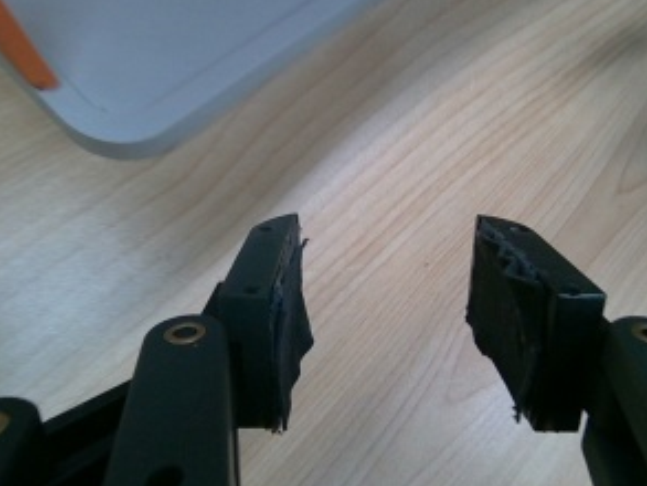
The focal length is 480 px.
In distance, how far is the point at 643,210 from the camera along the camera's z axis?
212 mm

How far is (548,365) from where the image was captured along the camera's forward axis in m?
0.07

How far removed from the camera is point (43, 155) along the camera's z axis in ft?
0.49

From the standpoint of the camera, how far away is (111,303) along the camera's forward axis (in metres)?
0.14

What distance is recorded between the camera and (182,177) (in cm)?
16.0

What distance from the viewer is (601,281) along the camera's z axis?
0.20 m

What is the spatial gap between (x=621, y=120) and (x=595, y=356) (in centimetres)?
19.5

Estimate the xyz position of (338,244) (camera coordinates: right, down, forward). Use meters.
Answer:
(0.006, 0.000, 0.169)

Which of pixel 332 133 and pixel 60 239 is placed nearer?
pixel 60 239

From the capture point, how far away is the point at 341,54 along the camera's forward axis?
18.8 cm

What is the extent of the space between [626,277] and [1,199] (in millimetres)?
233

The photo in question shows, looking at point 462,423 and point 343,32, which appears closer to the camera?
point 462,423

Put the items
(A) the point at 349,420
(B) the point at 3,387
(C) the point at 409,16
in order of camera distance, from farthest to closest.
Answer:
(C) the point at 409,16, (A) the point at 349,420, (B) the point at 3,387

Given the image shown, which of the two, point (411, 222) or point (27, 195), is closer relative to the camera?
point (27, 195)

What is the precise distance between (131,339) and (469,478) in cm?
12.0

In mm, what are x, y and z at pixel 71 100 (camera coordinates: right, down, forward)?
(-75, -43, 146)

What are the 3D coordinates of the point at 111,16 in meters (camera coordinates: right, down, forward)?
(-0.069, -0.074, 0.159)

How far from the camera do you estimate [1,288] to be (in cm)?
13.8

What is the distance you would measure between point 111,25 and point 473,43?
14.5 centimetres

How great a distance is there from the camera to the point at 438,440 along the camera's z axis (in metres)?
0.16

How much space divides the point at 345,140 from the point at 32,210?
0.10 m

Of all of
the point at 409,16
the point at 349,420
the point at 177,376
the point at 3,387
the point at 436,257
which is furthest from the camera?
the point at 409,16

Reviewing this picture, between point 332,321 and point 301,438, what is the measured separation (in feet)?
0.12
